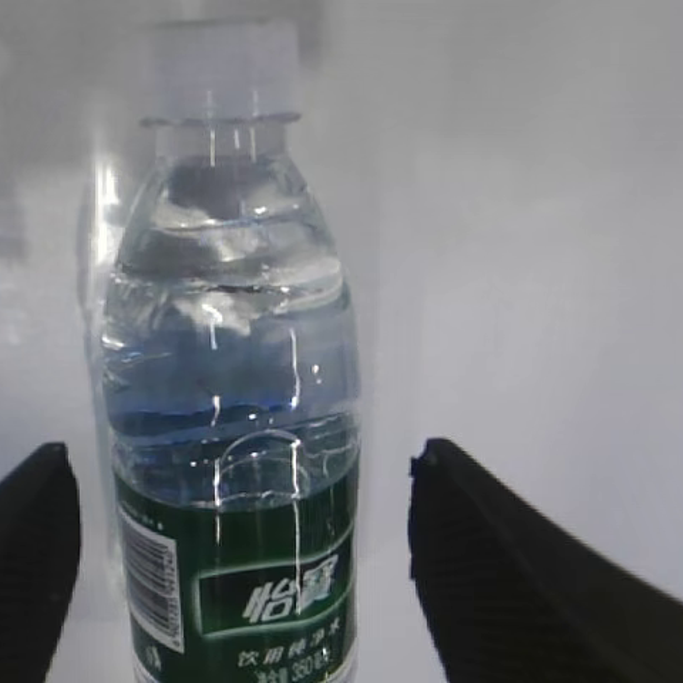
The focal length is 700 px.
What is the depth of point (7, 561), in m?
0.086
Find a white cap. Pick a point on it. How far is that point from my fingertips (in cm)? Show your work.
Where the fingertips would meet: pixel (243, 461), depth ≈ 12.1 cm
White cap: pixel (215, 70), depth ≈ 13.0 cm
Ahead = object depth - fingertip depth = 13.0 - 12.1 = 0.9 cm
Right of the fingertips ≈ -0.5 cm
Down from the fingertips ≈ -7.1 cm
Distance = √(ahead² + right² + down²) = √(0.9² + (-0.5)² + (-7.1)²) = 7.2 cm
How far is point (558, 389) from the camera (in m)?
0.229
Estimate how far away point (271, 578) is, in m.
0.152
